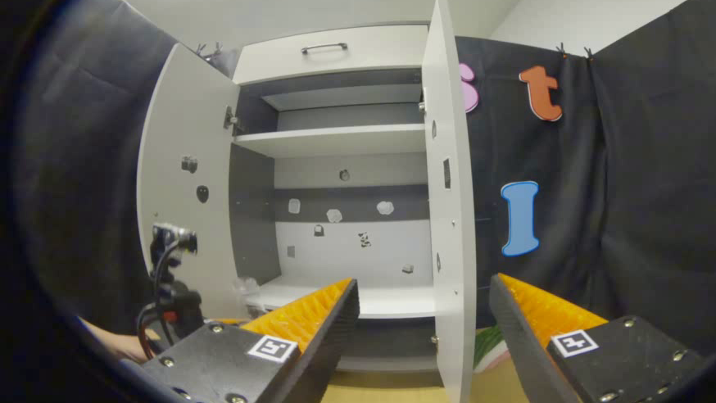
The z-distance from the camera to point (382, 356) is 0.686 m.
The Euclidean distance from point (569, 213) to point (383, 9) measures 2.501 m.
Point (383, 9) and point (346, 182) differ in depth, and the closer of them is point (346, 182).
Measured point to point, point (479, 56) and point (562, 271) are 1.102 m apart.
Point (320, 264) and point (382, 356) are 0.389 m apart.
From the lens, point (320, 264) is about 0.844 m away.
